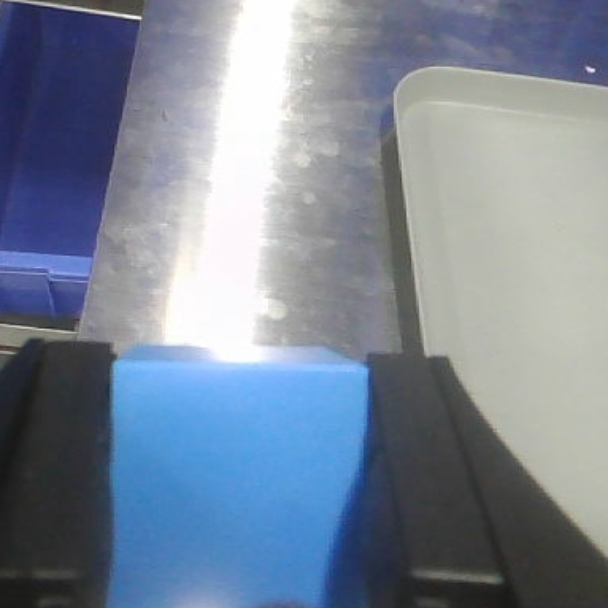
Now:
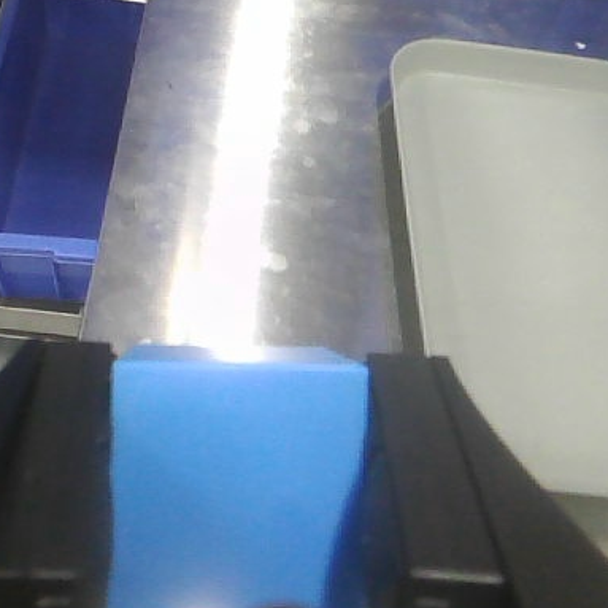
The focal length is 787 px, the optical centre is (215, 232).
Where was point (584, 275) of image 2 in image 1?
[598, 319]
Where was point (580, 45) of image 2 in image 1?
[589, 69]
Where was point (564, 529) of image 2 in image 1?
on the gripper
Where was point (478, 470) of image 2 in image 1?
on the gripper
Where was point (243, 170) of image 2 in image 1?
[240, 207]
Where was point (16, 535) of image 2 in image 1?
on the gripper
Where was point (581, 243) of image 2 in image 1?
[594, 284]
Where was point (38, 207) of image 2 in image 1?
[33, 220]
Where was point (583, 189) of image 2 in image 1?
[595, 225]
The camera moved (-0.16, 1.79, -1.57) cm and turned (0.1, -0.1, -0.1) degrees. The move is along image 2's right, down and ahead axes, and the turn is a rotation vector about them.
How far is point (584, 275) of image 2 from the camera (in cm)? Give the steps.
Match in image 1: (598, 319)
Lens distortion: small
Corrected for the turn = (598, 319) rotated by (-0.1, 0.1, 0.1) degrees = (600, 321)
Shift in y = 321 - 275 = 46 px
Pixels from centre = 321 - 232 = 89 px
Depth = (focal length × move down - pixels from centre × move ahead) / shift = (787 × 1.79 - 89 × (-1.57)) / 46 = (1408.73 - (-139.73)) / 46 = 1548.46 / 46 = 33.7 cm
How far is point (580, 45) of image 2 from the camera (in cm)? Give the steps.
Match in image 1: (589, 69)
Lens distortion: small
Corrected for the turn = (589, 69) rotated by (-0.1, 0.1, 0.1) degrees = (591, 71)
Shift in y = 71 - 45 = 26 px
Pixels from centre = 71 - 232 = -161 px
Depth = (focal length × move down - pixels from centre × move ahead) / shift = (787 × 1.79 - (-161) × (-1.57)) / 26 = (1408.73 - 252.77) / 26 = 1155.96 / 26 = 44.5 cm
